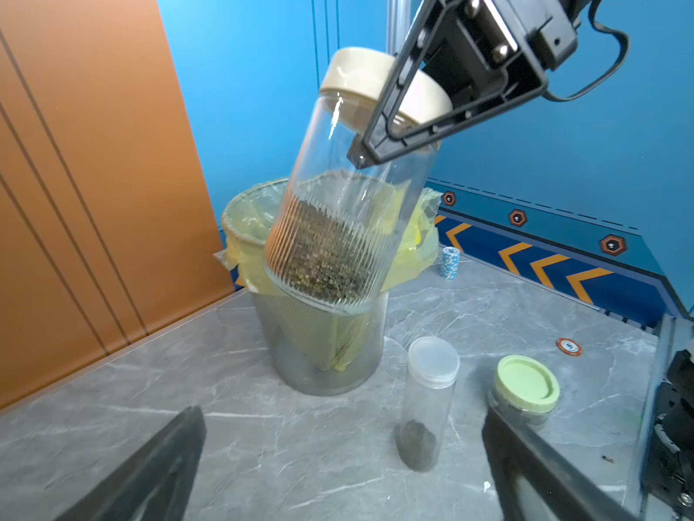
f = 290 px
pixel (305,24) camera range:
63.3 cm.
pixel (392,406) camera depth:
47.0 cm.
distance from camera to pixel (8,378):
50.1 cm.
pixel (603,244) camera depth:
65.4 cm.
pixel (392,406) distance from pixel (305,24):
74.0 cm.
depth reading for pixel (554,389):
40.4 cm.
3D dist pixel (554,389) to pixel (8,378):
87.1 cm.
